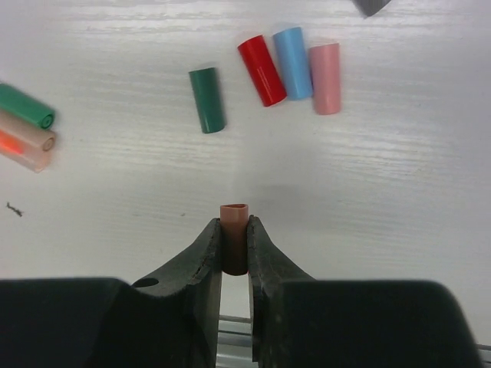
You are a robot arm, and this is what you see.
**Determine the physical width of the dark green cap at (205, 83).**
12 mm

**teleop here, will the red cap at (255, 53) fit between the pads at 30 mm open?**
yes

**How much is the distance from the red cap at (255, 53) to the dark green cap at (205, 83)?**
27 mm

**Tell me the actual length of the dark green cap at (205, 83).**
30 mm

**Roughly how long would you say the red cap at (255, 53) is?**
31 mm

